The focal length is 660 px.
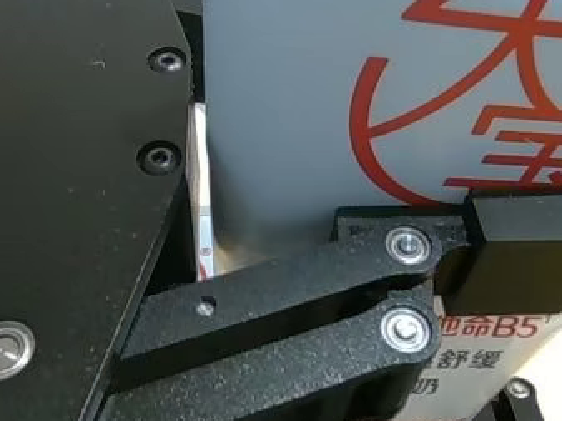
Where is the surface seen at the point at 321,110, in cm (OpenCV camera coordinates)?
(0.4, -1.1, 7.2)

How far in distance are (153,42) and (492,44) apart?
39 mm

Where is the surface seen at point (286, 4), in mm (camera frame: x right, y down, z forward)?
(1, -20, 63)

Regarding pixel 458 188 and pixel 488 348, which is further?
pixel 488 348

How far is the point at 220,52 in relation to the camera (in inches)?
2.82

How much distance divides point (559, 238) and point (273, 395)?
4.0 cm

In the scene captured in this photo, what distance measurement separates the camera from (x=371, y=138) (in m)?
0.074

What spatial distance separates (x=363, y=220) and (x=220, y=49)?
1.11 inches

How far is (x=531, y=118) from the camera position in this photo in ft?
0.237

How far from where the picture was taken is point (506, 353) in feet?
0.350

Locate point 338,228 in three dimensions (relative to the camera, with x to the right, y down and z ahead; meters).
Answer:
(0.007, 0.002, 0.083)

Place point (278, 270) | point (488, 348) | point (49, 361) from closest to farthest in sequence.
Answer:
point (49, 361) → point (278, 270) → point (488, 348)

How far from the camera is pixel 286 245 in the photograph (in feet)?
0.290

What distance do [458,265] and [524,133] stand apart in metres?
0.021

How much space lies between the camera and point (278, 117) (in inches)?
2.87

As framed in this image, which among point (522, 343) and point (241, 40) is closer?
point (241, 40)

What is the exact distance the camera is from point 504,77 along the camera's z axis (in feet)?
0.223

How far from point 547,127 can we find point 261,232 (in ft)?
0.123

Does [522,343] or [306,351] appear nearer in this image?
[306,351]

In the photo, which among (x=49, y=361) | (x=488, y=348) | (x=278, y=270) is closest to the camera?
(x=49, y=361)

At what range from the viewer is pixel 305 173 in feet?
0.258

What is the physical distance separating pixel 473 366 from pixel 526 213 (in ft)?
0.124

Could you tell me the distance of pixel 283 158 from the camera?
0.254 feet
